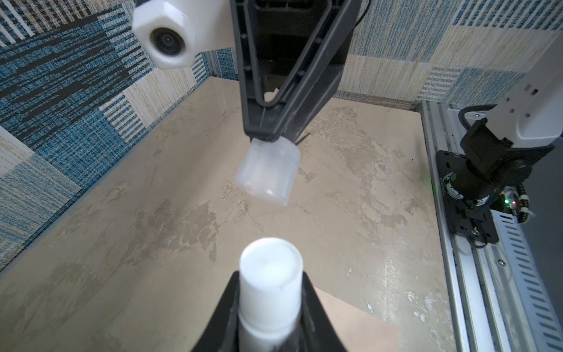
- whether the translucent cap @ (266, 170) is farther from the viewer than the spot at (356, 326)
Yes or no?
- No.
- What depth does the camera see the spot at (396, 317) at? In cm, please. Roughly is fine. Reply in plain English.
- Judging by eye, the spot at (396, 317) is 29 cm from the camera.
- How much distance separates the camera from the spot at (249, 237)? In cm, please. Roughly is fine. Reply in plain English.
- The spot at (249, 237) is at a depth of 37 cm.
- Which has more distance from the camera: the spot at (114, 64) or the spot at (380, 267)? Reply in plain English.
- Depth comparison of the spot at (380, 267) and the spot at (114, 64): the farther is the spot at (114, 64).
- From the camera's point of view, which is nearer: the spot at (39, 159) or the spot at (496, 51)? Reply in plain English.
- Of the spot at (39, 159) and the spot at (496, 51), the camera is closer to the spot at (39, 159).
